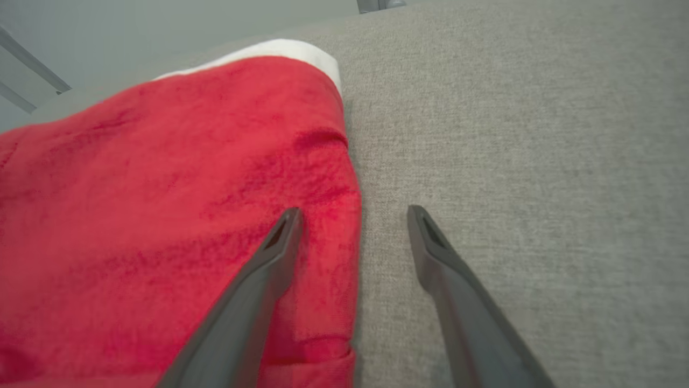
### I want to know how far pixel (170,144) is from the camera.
Close to 10.8 cm.

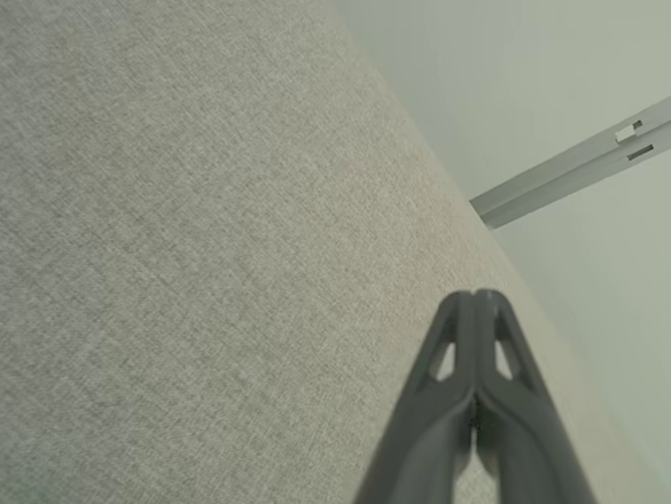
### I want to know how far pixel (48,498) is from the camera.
Close to 15.7 cm.

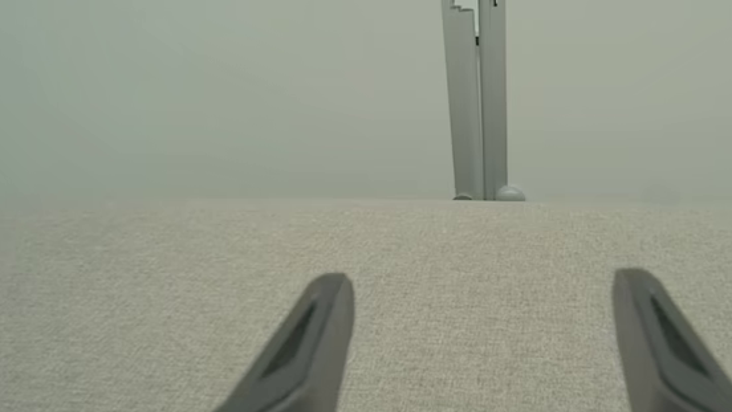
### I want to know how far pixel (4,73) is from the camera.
Close to 97.6 cm.

